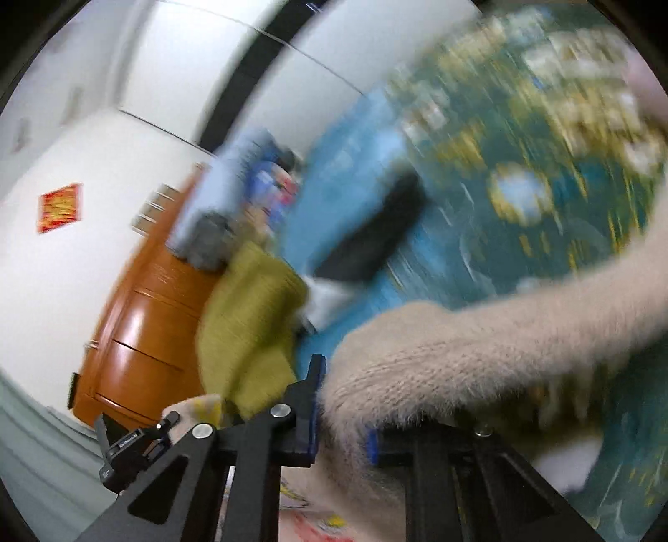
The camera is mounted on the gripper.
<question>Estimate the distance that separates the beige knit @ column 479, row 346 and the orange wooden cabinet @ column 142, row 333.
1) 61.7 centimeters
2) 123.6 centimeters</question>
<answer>2)</answer>
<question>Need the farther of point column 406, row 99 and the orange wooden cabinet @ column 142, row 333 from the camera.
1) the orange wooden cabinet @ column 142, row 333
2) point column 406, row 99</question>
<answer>1)</answer>
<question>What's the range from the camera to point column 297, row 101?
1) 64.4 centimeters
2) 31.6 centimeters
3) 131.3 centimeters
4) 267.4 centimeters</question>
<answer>3)</answer>
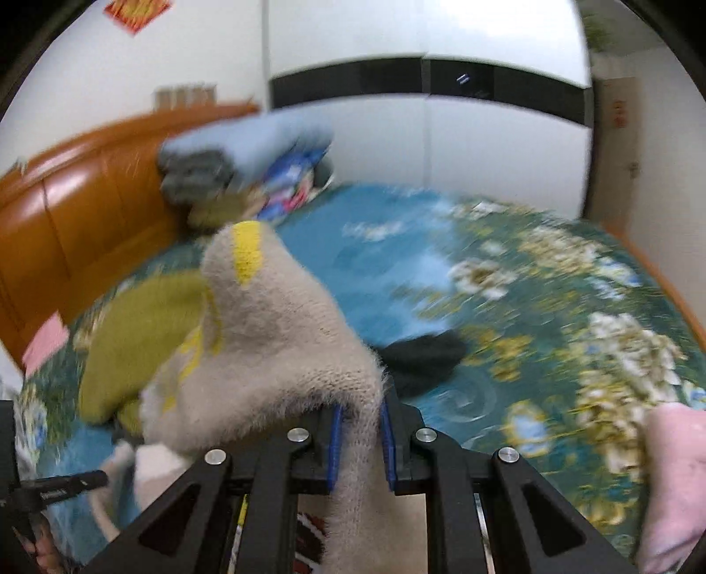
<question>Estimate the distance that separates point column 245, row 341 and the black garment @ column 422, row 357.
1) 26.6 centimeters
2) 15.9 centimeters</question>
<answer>1)</answer>
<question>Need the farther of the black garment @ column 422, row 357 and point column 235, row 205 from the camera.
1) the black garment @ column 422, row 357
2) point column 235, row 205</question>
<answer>2)</answer>
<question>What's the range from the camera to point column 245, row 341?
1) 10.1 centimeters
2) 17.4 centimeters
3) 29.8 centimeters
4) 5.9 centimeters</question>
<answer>1)</answer>
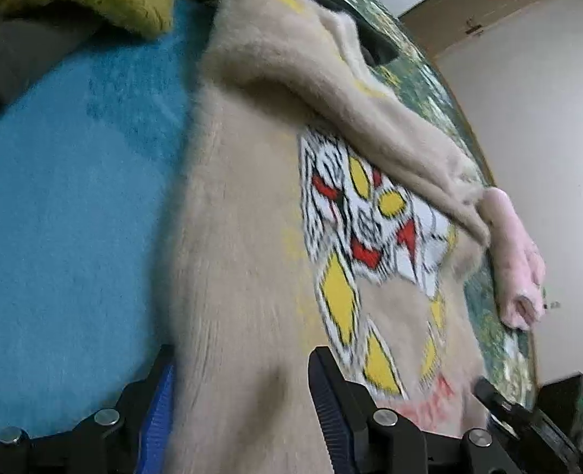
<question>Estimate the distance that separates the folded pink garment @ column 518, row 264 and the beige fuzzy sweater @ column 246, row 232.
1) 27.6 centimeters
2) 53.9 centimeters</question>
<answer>2)</answer>
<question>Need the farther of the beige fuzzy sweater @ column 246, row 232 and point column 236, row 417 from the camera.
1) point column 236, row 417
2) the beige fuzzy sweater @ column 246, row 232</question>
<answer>2)</answer>
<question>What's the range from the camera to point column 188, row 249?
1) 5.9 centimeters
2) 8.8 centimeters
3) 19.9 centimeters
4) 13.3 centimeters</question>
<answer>4)</answer>
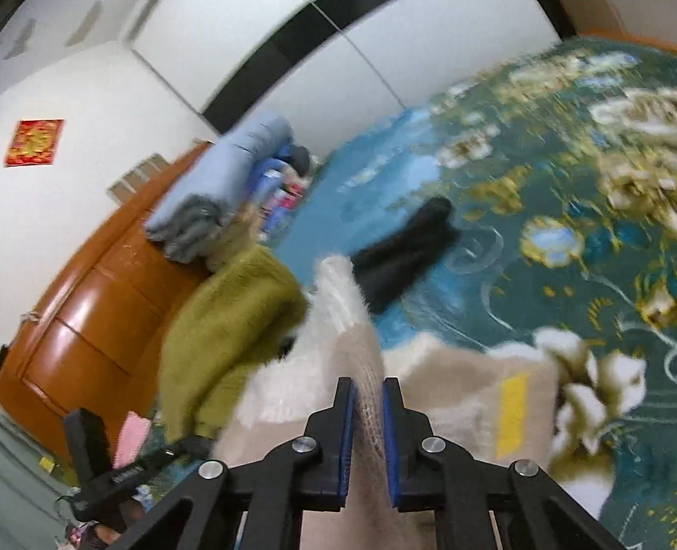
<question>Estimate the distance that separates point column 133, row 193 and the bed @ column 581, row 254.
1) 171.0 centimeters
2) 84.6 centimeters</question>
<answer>1)</answer>
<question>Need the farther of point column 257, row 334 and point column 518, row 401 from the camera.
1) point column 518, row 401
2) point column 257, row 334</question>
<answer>2)</answer>
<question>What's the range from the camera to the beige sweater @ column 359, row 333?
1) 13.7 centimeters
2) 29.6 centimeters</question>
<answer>1)</answer>
